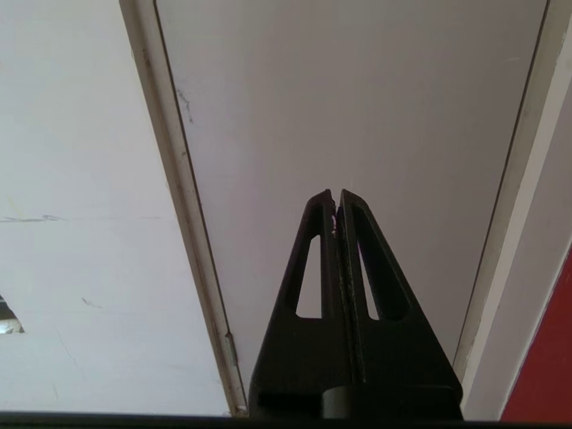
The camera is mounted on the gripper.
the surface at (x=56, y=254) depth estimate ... 0.732m.
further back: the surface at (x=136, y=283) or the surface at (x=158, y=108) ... The surface at (x=136, y=283).
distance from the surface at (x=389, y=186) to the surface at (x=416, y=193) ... 0.048m.
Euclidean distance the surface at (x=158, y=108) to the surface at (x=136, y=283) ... 0.358m.
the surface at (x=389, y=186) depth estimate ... 0.637m.
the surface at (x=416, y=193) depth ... 0.640m.
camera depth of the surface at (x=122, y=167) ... 0.620m.
